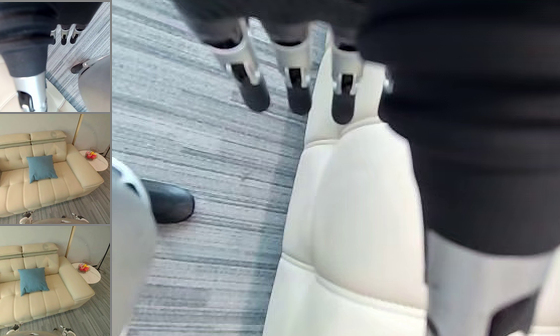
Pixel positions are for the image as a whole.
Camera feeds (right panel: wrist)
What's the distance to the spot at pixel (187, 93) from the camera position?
53.0 cm

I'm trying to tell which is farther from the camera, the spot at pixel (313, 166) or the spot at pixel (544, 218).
The spot at pixel (313, 166)

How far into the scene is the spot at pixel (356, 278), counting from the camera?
27.1 cm

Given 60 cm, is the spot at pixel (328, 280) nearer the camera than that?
Yes

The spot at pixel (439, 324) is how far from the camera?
6.9 cm

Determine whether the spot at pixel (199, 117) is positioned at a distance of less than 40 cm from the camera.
No

